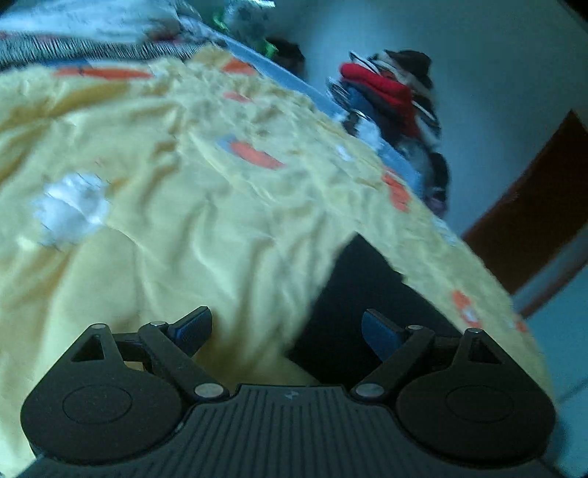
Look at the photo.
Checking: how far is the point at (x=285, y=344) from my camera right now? 0.182 m
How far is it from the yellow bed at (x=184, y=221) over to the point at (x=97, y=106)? 0.183 m
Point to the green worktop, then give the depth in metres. No green worktop in view
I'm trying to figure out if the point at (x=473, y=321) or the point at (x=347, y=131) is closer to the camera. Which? The point at (x=473, y=321)
